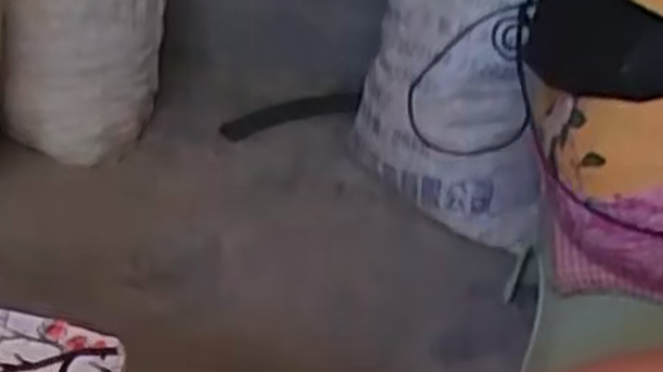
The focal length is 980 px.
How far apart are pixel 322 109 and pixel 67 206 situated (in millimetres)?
495

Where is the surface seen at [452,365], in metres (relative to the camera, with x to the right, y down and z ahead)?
(0.154, 0.231, 1.281)

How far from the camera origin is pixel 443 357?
1280mm

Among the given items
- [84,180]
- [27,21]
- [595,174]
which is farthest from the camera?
[84,180]

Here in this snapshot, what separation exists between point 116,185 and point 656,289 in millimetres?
778

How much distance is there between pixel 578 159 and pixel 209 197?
2.126ft

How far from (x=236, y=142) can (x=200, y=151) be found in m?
0.080

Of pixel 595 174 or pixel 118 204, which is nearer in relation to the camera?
pixel 595 174

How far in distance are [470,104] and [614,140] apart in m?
0.479

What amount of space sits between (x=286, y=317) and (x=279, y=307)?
1.7 cm

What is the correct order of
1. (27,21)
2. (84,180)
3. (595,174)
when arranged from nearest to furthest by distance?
(595,174) → (27,21) → (84,180)

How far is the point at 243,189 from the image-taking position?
1.461 metres

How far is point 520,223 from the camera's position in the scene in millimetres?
1471

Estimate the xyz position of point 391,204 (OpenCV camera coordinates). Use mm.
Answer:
(88, 27, 1470)

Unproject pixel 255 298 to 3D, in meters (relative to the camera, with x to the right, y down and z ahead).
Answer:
(-0.101, 0.148, 1.295)

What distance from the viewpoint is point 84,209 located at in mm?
1433

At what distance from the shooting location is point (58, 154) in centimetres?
138.4

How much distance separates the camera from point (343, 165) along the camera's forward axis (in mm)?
1545

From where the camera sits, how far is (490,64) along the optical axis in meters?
1.352

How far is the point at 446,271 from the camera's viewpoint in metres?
1.359

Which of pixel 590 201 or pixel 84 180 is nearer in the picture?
pixel 590 201

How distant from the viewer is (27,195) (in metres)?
1.383

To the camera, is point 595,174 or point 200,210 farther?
point 200,210
